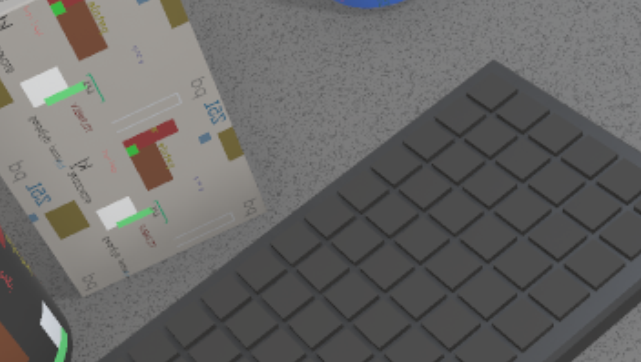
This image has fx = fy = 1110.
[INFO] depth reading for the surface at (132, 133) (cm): 45
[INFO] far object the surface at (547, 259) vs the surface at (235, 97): surface at (235, 97)
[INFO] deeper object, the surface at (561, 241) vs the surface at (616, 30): surface at (616, 30)
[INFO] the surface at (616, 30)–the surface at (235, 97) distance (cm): 19
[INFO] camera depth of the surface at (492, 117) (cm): 50
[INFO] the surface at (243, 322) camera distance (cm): 46
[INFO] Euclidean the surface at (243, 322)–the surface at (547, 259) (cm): 12
